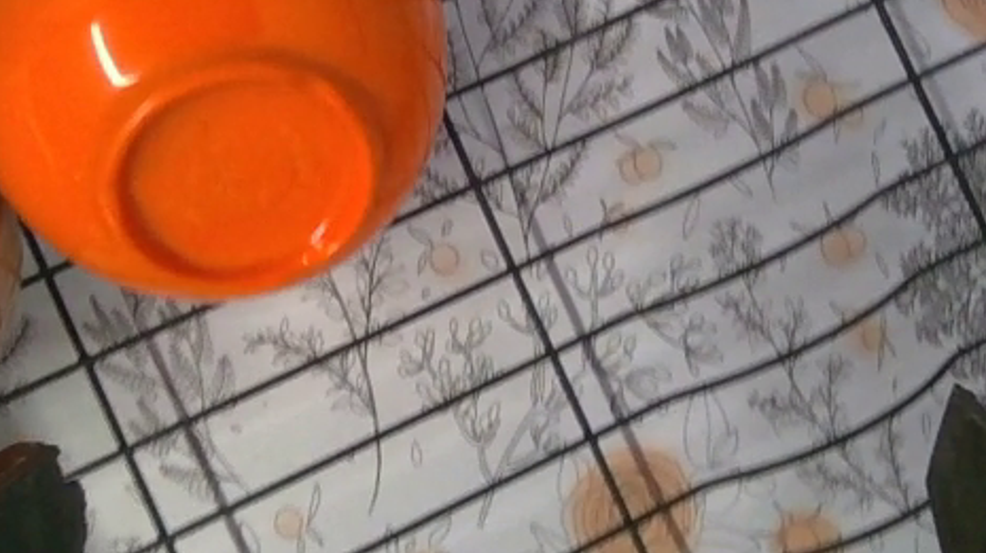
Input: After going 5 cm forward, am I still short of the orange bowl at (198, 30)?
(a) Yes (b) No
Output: a
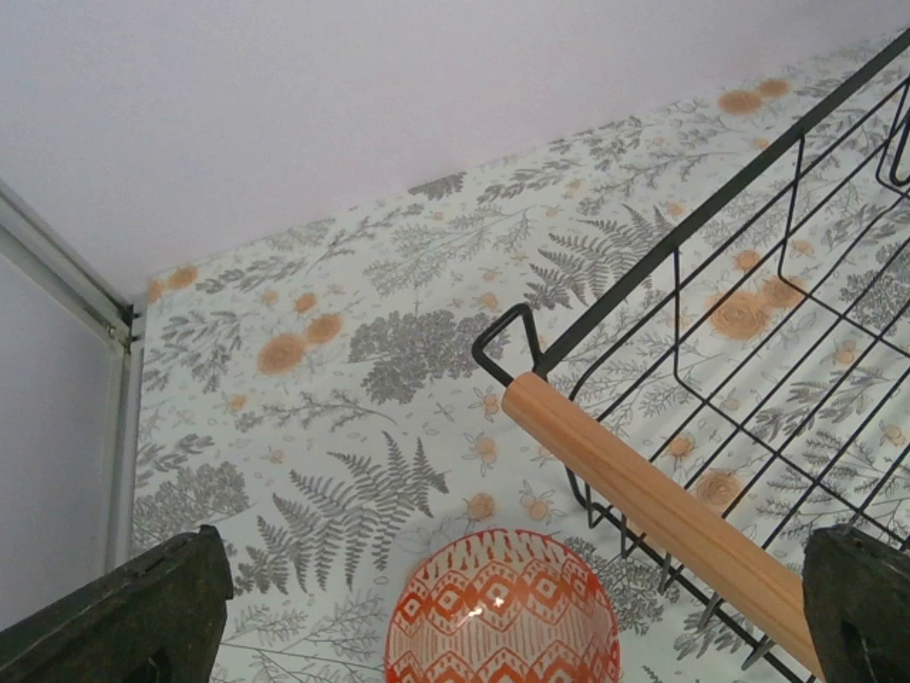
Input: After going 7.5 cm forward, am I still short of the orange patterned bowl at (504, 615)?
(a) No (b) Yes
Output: b
